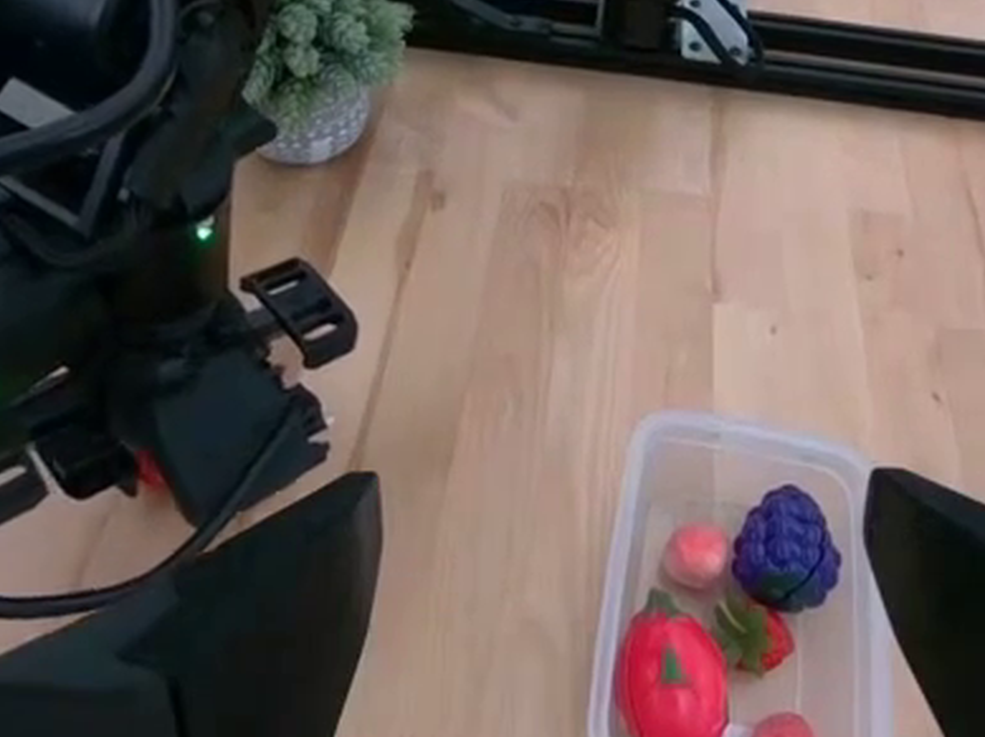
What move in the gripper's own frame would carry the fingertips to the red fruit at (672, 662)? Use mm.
right by 42 millimeters, then down by 177 millimeters, then forward by 179 millimeters
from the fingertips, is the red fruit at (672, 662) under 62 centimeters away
yes
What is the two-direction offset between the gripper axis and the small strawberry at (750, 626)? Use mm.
right by 82 millimeters, then down by 182 millimeters
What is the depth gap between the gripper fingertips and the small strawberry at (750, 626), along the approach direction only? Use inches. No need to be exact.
about 8 inches
